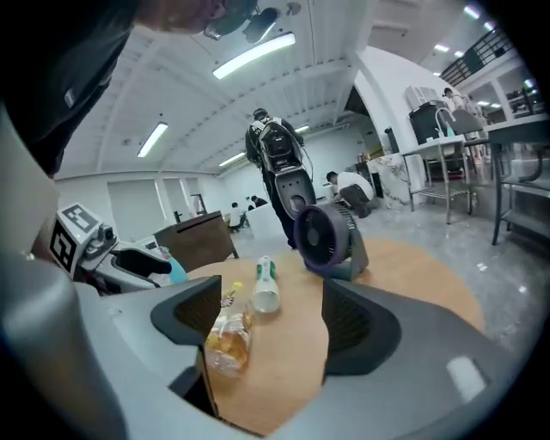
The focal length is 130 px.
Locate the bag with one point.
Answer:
(225, 337)

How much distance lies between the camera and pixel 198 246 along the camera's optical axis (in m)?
1.269

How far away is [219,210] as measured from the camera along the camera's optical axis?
5.854ft

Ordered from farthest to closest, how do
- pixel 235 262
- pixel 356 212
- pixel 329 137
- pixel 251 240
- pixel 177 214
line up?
pixel 329 137 > pixel 251 240 > pixel 356 212 > pixel 177 214 > pixel 235 262

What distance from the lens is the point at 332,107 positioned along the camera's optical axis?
307.1 centimetres

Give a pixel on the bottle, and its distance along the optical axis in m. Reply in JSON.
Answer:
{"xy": [265, 288], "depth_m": 0.252}

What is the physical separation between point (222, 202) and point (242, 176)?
1.455 meters

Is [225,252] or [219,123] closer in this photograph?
[225,252]

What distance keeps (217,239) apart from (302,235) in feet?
4.879

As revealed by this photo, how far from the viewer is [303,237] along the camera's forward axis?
0.343 m

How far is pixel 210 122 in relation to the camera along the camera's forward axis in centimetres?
255.0

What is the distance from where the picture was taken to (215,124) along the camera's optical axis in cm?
271.6

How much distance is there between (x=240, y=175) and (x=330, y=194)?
146.27 inches

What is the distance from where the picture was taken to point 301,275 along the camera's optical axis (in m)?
0.346

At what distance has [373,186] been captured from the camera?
6.374ft

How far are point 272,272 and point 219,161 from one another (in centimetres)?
531.1

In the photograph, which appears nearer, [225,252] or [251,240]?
[225,252]

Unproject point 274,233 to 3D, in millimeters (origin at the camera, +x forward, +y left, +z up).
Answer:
(2409, -51, -322)

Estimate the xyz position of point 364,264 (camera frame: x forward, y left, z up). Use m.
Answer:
(0.247, -0.210, -0.109)
